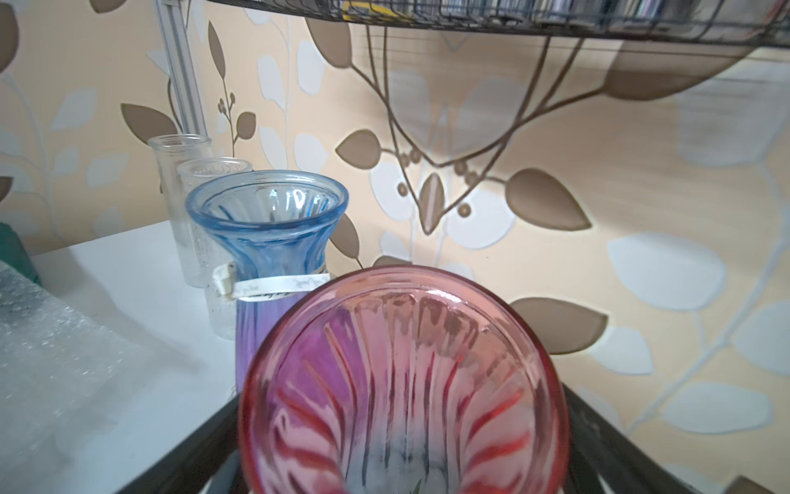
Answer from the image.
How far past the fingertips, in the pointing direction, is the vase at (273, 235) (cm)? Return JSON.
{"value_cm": 8.5}
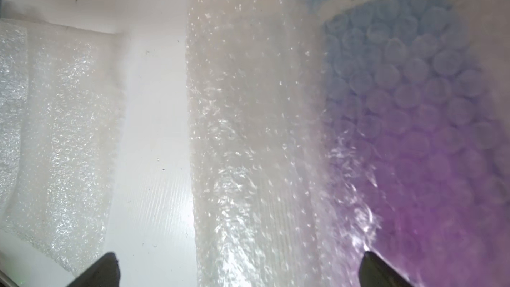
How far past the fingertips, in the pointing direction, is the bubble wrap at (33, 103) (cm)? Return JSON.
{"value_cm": 23.9}
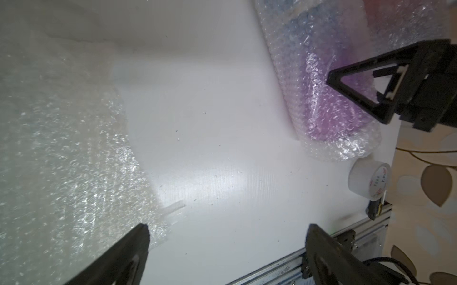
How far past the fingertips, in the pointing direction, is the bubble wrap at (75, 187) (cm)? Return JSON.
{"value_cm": 8.2}
